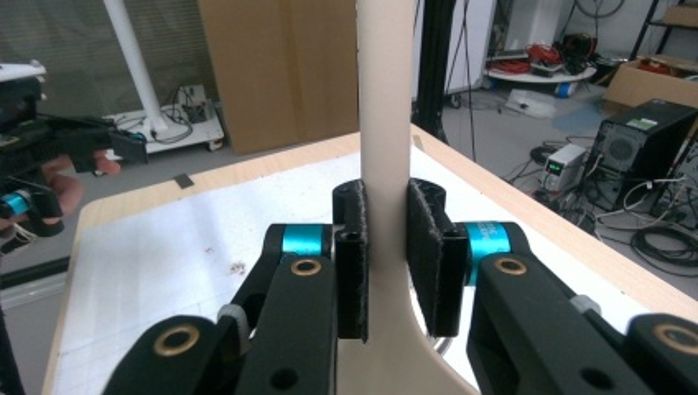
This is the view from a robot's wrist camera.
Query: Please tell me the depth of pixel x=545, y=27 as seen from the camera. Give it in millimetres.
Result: 2601 mm
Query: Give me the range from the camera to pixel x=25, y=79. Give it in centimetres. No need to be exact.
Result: 29 cm
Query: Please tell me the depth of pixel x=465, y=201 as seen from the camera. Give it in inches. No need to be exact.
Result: 19 in
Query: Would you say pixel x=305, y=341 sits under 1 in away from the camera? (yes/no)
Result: No
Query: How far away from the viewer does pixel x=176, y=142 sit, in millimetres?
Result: 1907 mm
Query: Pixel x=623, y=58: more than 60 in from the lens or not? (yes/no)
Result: Yes
